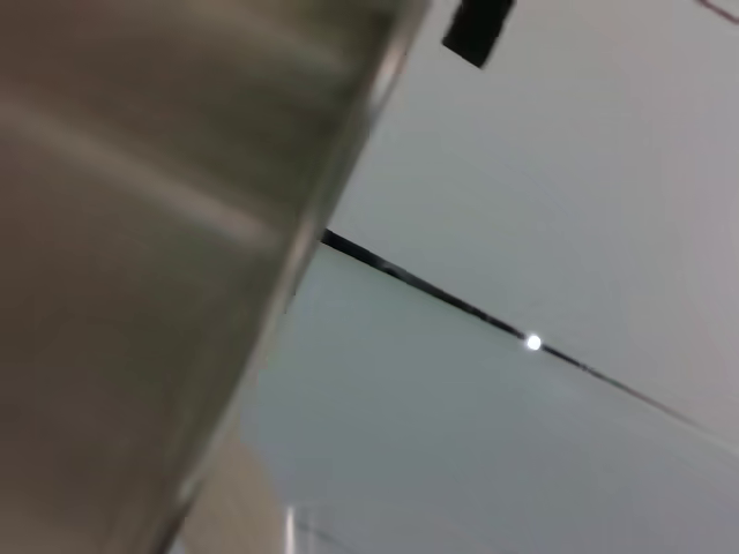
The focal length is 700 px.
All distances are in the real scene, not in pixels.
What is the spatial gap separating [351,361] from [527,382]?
8.75 inches

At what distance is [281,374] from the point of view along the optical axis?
2.137ft

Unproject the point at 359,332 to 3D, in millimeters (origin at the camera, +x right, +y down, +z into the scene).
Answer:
(-19, 59, 755)

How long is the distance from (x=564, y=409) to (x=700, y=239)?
24.3 cm

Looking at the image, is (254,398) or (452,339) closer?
(254,398)

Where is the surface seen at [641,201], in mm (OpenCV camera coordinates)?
(292, -86, 779)

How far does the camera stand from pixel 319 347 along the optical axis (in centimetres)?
70.5

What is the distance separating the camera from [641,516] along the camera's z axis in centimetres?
69.4

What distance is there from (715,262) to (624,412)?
0.20 m

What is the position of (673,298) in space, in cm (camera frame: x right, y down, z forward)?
(34.7, 2.3, 82.6)

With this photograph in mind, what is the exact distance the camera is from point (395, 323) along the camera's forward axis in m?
0.80

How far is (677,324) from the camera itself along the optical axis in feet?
2.76

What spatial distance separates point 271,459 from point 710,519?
0.48 metres

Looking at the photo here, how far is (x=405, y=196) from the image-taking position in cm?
82.7

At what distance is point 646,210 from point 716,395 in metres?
0.27

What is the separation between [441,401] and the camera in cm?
71.3

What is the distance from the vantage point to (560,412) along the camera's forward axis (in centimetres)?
78.2

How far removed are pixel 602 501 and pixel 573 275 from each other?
267mm

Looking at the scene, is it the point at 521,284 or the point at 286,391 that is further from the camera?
the point at 521,284

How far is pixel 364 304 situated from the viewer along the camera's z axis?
804mm

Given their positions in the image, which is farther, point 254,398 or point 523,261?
point 523,261
